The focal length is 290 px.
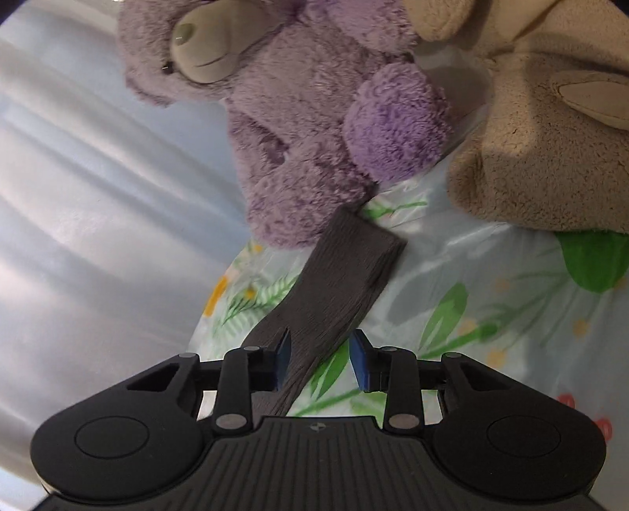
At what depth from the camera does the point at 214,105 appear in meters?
0.406

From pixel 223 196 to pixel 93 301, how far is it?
0.271 m

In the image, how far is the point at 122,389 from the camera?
0.060 m

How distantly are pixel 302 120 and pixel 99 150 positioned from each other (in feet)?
1.005

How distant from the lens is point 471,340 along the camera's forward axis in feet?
0.485

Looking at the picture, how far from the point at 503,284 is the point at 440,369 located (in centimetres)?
9.4

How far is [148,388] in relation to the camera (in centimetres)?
7.0

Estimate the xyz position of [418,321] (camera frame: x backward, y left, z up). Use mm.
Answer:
(-184, -67, -36)

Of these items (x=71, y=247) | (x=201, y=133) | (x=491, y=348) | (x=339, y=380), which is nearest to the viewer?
(x=491, y=348)

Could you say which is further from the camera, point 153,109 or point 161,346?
point 161,346

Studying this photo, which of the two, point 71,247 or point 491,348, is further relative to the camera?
point 71,247

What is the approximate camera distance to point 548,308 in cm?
11.8

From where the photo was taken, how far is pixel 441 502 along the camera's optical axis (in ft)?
0.110

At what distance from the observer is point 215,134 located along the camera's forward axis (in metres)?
0.419

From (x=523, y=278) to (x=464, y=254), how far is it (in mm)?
46

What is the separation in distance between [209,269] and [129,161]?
219 mm

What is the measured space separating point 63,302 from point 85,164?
21.0 centimetres

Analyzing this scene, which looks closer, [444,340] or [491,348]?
[491,348]

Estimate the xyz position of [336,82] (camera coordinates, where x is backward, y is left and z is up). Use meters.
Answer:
(-0.229, -0.018, 0.166)

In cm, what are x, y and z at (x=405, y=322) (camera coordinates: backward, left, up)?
(-19.3, -6.1, -3.8)

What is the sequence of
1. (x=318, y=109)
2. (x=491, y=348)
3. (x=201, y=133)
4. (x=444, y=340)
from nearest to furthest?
(x=491, y=348)
(x=444, y=340)
(x=318, y=109)
(x=201, y=133)

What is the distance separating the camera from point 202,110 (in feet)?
1.299

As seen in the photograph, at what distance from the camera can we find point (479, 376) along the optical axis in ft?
0.241
